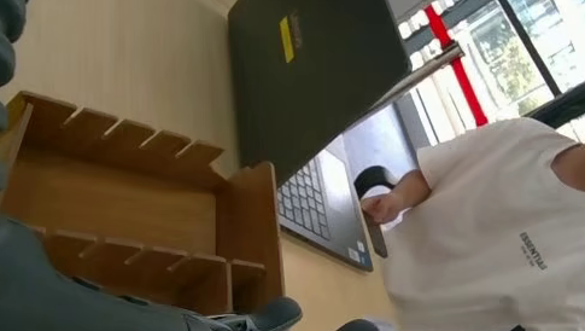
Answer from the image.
Question: Estimate the distance from the camera to pixel (349, 10). Use cm. Just the number.
Answer: 50.2

Question: Could you work out the distance between pixel (349, 10) and pixel (91, 74), in cm? Just the number.
Answer: 23.6

Question: From the camera, how far is pixel (91, 74), in cm? Just the number.
Answer: 46.6

Question: What distance separates pixel (499, 280) from the camera, in cm? Just the number.
Answer: 80.4

Question: At what distance from the camera does pixel (351, 1) appear, in cm? Just the number.
Answer: 50.2

Question: depth of pixel (168, 67)
Use cm. Just the number.
Answer: 56.2

